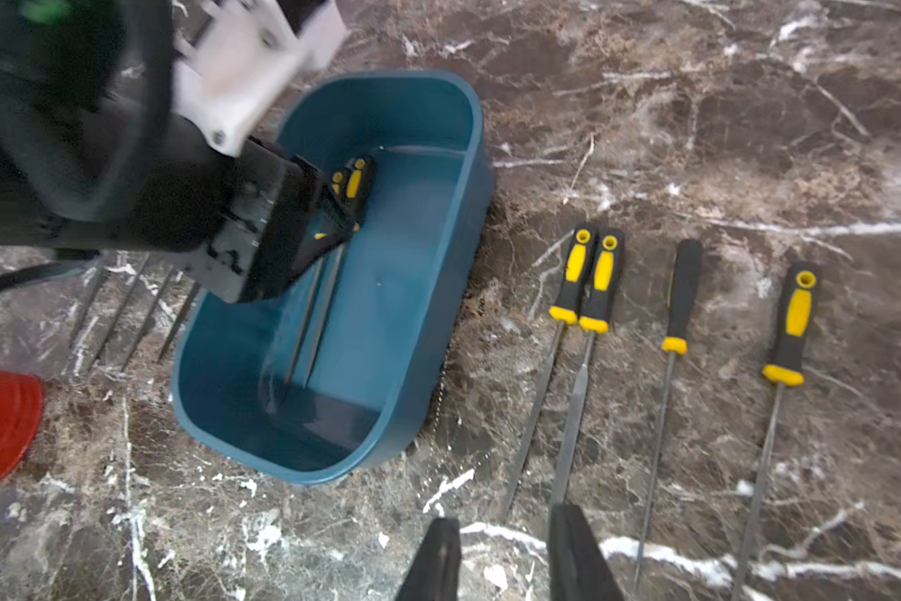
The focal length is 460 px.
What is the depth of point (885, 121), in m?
0.27
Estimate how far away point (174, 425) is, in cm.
35.5
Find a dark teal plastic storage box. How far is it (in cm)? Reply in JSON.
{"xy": [343, 422], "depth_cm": 30.5}
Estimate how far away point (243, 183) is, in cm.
20.1
